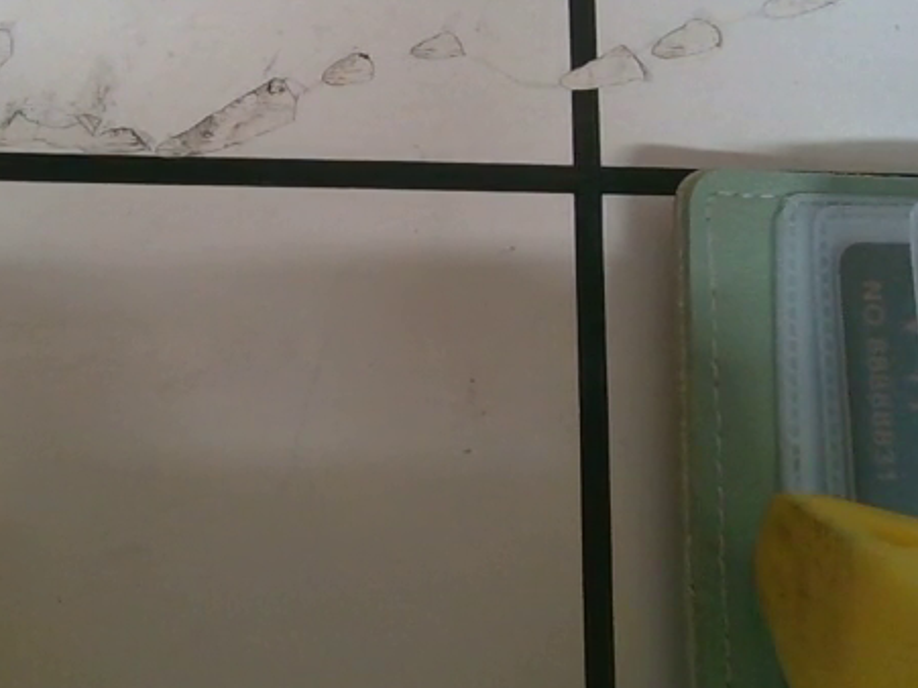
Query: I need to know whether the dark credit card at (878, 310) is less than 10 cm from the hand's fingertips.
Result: Yes.
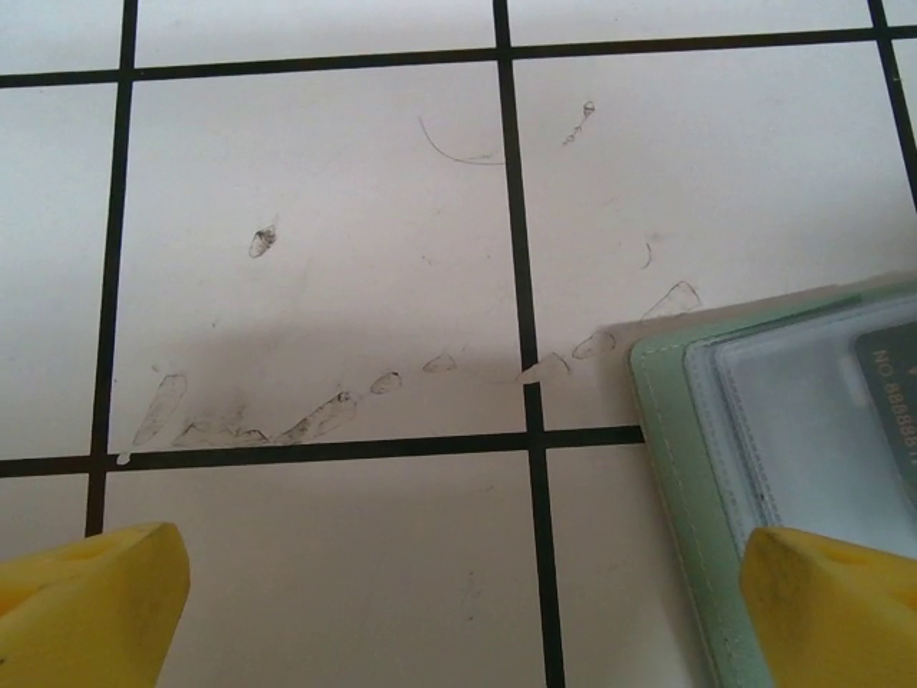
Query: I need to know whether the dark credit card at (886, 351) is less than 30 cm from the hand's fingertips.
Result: Yes.
